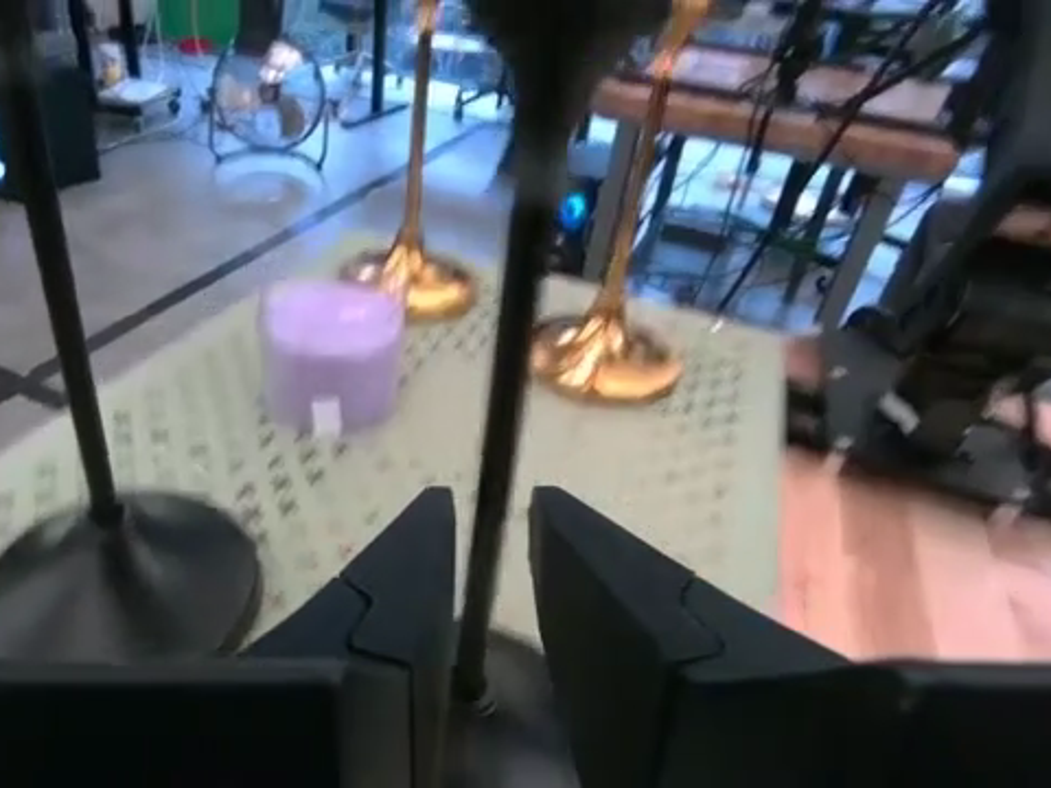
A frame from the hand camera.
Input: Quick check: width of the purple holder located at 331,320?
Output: Something like 5 cm.
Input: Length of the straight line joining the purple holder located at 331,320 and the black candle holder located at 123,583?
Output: 11 cm
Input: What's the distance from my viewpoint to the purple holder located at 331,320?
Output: It's about 24 cm away.
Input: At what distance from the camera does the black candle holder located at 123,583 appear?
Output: Close to 17 cm.
